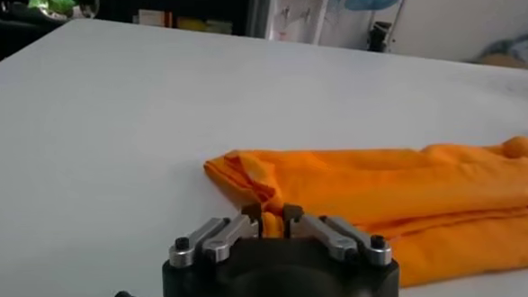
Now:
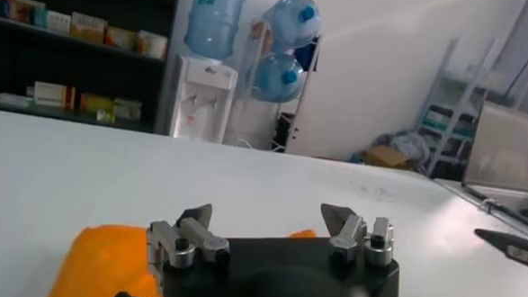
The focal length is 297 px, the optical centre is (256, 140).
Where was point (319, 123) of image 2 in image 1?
[419, 32]
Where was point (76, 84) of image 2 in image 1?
[172, 9]
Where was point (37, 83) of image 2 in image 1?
[140, 11]
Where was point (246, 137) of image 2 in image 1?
hidden
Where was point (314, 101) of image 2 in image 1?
[415, 5]
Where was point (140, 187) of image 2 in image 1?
[299, 84]
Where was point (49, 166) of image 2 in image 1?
[220, 67]
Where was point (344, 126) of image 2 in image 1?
[450, 33]
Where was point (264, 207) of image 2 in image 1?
[413, 102]
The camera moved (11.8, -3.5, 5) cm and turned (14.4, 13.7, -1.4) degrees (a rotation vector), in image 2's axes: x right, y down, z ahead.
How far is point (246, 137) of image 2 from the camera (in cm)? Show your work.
Same point in image 1: hidden, so can't triangulate
Depth ≈ 212.3 cm
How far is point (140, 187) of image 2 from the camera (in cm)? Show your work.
Same point in image 1: (299, 84)
Lens distortion: small
With the camera's turn undone = (299, 84) rotated by (-14.4, -13.7, 1.4) degrees = (228, 160)
Shift in x = 228 - 140 = 88 px
Pixels from centre = 228 - 256 = -28 px
Depth = (focal length × move right - pixels from centre × move ahead) / shift = (297 × 11.8 - (-28) × 5) / 88 = (3504.6 - (-140)) / 88 = 3644.6 / 88 = 41.4 cm
